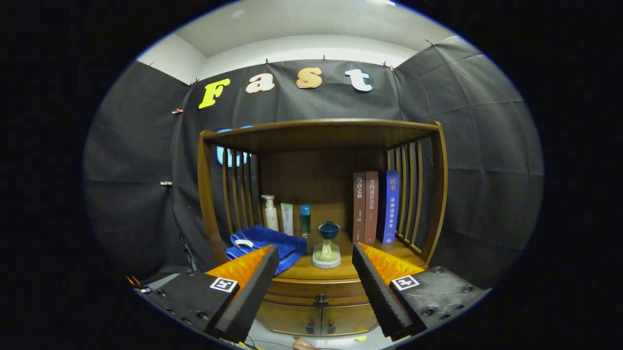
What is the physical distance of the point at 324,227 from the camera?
1.757 ft

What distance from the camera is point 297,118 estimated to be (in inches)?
36.33

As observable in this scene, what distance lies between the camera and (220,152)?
3.086ft

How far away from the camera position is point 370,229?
17.84 inches

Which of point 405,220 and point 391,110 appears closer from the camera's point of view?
point 405,220

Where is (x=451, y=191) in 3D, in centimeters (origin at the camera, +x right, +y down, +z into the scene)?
(70.6, 6.0, 59.4)

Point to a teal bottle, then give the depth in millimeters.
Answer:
(305, 218), 564 millimeters

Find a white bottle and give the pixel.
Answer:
(270, 212)

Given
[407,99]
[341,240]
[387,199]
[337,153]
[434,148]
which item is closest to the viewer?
[434,148]

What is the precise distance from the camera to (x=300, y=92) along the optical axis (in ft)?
3.020

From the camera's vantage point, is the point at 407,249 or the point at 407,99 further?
the point at 407,99

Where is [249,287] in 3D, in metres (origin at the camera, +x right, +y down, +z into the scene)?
(-0.037, 0.070, 0.066)

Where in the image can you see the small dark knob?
[320, 301]

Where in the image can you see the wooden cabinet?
(204,195)

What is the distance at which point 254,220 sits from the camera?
0.573 meters

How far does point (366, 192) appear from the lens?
446 millimetres

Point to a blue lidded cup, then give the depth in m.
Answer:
[328, 231], 0.515 m

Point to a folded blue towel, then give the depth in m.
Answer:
[265,240], 0.400 m

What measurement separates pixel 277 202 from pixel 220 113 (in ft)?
3.031

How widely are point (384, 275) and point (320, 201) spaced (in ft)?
1.843

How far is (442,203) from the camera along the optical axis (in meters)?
0.252

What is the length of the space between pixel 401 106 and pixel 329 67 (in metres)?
0.655

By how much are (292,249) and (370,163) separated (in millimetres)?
454
